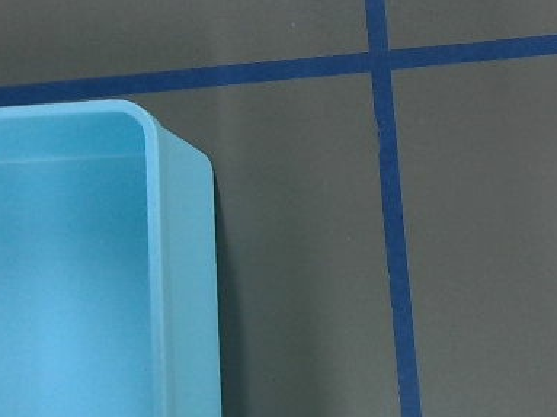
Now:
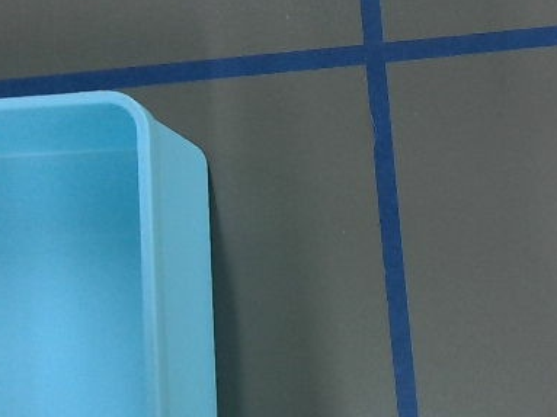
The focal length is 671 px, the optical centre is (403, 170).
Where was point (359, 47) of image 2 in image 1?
[365, 54]
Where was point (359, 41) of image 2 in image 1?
[365, 48]
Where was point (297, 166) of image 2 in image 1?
[302, 172]
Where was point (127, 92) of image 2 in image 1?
[135, 100]
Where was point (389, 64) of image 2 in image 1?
[394, 72]
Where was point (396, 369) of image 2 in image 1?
[399, 375]
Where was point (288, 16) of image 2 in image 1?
[294, 24]
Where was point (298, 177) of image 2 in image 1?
[303, 184]
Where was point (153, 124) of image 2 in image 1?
[161, 131]
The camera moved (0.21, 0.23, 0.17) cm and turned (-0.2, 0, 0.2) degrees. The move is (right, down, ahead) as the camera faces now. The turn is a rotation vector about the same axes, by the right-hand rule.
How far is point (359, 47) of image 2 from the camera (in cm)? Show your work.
In image 1: (365, 54)
Lens distortion: small
Corrected for the turn = (365, 54) rotated by (0.2, 0, -0.2) degrees = (365, 52)
Shift in x = 365 - 359 = 6 px, too small to triangulate
Depth by eye ≈ 34.9 cm
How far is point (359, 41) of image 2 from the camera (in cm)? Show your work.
In image 1: (365, 48)
Lens distortion: small
Corrected for the turn = (365, 48) rotated by (0.2, 0, -0.2) degrees = (365, 46)
Shift in x = 365 - 359 = 6 px, too small to triangulate
Depth by eye ≈ 34.9 cm
